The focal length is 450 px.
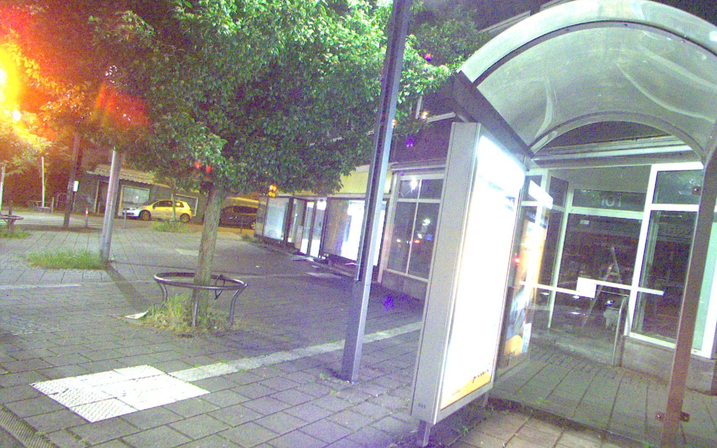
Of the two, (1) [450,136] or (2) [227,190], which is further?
(2) [227,190]

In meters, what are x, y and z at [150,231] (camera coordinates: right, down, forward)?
(-9.90, 0.35, 22.10)

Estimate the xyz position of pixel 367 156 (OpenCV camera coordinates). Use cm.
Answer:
(14, -94, 658)

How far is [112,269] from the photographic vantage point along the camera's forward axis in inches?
404

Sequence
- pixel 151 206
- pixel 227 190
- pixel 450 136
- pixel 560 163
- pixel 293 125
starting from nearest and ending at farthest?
pixel 450 136, pixel 293 125, pixel 227 190, pixel 560 163, pixel 151 206

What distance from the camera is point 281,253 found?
19043mm

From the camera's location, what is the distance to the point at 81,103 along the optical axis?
5.03m

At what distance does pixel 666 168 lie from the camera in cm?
643

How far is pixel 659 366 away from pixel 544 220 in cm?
312

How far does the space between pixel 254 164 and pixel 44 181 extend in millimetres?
26912

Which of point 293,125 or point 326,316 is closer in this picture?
point 293,125

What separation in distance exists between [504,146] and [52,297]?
6875mm

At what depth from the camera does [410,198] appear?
41.0 ft

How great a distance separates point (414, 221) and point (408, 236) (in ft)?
3.82

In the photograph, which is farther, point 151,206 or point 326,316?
point 151,206

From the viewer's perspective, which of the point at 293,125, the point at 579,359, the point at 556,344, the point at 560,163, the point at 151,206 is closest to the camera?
the point at 293,125

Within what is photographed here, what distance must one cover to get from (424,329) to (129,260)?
814cm

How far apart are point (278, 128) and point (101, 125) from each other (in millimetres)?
2128

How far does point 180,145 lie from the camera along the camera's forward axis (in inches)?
190

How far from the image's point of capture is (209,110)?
5727 mm

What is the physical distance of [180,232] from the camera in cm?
2274

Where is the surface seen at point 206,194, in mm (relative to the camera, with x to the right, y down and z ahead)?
(-2191, -401, 6700)

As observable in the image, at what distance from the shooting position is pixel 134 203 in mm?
33949
